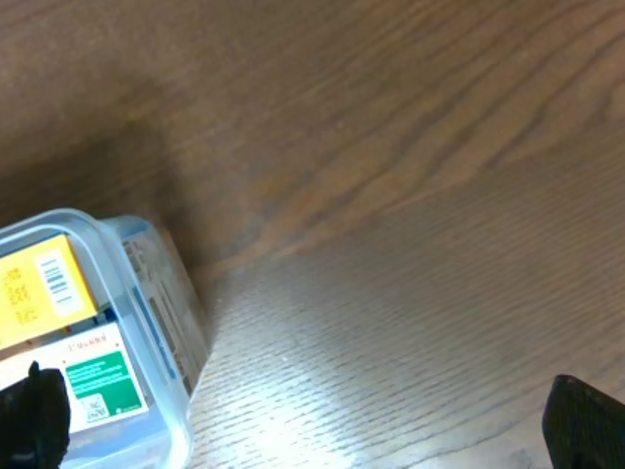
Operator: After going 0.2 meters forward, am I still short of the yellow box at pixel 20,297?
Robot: no
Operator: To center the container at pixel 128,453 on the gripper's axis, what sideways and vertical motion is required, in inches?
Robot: 3.8 to the left; 5.6 down
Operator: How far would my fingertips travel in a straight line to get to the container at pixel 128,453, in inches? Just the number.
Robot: 8.1
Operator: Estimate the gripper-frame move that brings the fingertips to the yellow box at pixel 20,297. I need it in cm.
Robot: 13.1 to the left; 4.6 down; 11.4 forward
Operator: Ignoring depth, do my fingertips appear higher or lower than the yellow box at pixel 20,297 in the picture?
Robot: lower
